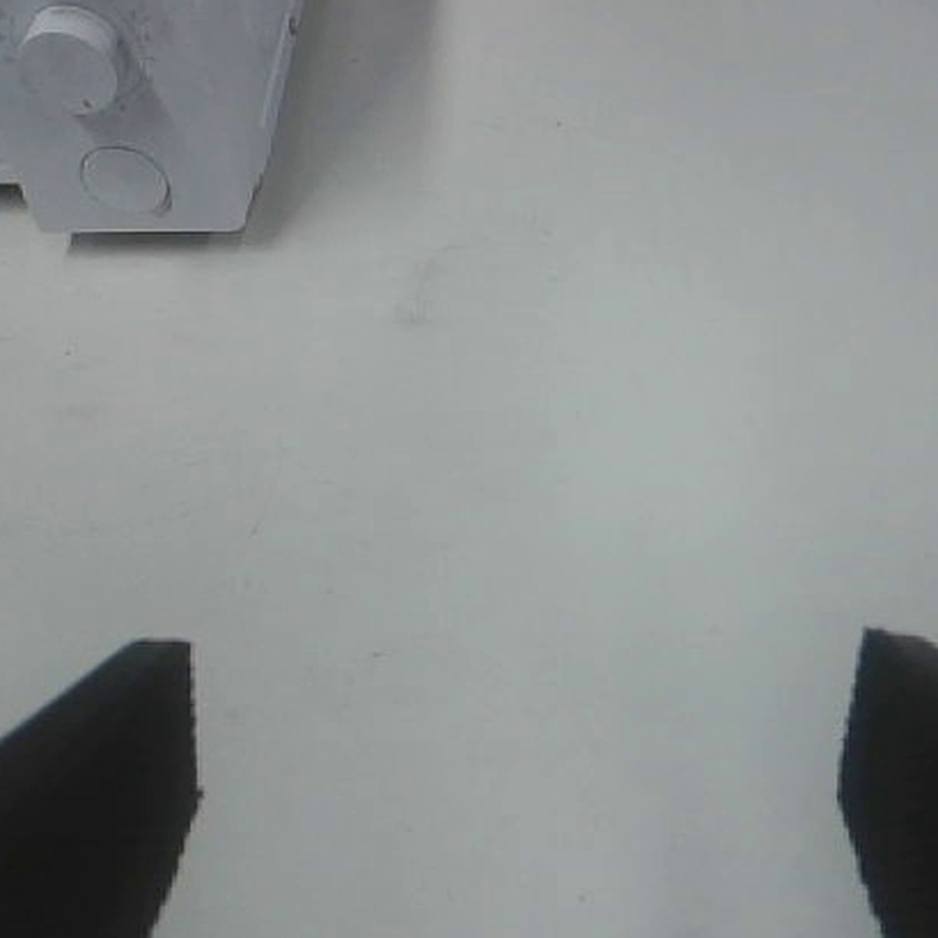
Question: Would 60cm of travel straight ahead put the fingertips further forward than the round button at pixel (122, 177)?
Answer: Yes.

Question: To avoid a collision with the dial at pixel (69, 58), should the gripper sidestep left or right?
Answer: right

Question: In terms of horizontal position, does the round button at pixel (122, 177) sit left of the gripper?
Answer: Yes.

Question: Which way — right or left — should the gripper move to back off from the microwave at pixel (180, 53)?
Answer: right

